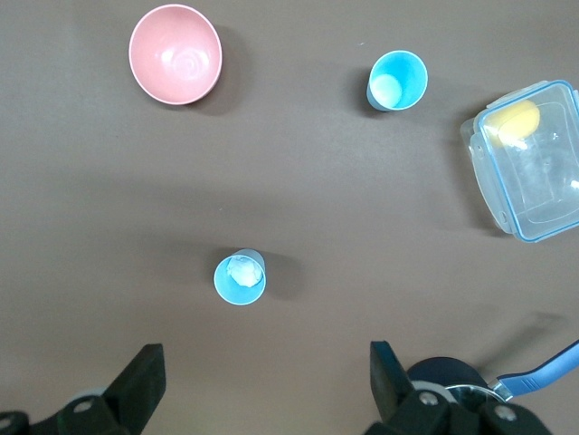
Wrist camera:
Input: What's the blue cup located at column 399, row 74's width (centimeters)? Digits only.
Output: 8.3
